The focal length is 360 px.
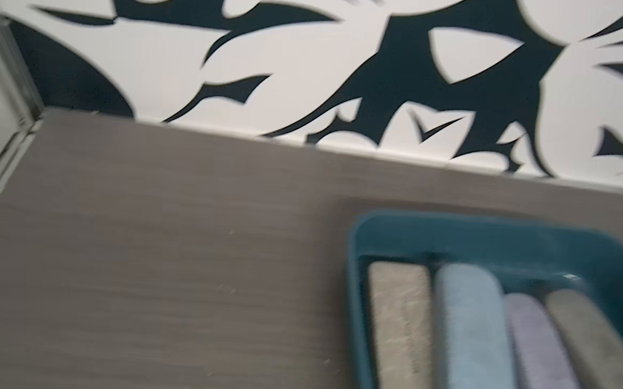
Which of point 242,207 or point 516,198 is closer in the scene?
point 242,207

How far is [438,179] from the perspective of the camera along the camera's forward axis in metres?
0.576

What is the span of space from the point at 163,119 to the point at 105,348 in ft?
1.083

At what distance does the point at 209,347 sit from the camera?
33.7cm

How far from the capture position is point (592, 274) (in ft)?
1.497

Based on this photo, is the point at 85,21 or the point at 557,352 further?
the point at 85,21

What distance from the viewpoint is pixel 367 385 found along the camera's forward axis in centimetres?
27.6

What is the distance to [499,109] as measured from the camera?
1.874ft

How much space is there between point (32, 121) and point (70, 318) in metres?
0.309

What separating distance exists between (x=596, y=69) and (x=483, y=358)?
0.420 metres

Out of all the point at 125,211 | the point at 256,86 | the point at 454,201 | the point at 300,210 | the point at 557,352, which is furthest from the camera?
the point at 454,201

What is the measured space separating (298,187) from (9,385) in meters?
0.377

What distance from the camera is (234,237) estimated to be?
42.9 centimetres

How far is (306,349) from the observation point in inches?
14.18

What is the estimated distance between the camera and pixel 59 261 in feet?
1.175

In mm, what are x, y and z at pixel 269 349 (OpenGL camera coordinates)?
(-44, -149, -350)

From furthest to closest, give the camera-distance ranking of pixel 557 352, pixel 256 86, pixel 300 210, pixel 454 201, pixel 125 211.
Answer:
pixel 454 201, pixel 256 86, pixel 300 210, pixel 125 211, pixel 557 352

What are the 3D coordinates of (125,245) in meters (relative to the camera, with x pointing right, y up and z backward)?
(-0.215, -0.055, -0.387)

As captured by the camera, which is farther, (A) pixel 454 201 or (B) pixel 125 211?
(A) pixel 454 201

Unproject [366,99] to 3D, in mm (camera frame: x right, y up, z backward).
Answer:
(75, 125, -543)

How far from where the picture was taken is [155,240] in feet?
1.310

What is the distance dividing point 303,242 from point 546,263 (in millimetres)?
303

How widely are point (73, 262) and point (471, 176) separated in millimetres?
570
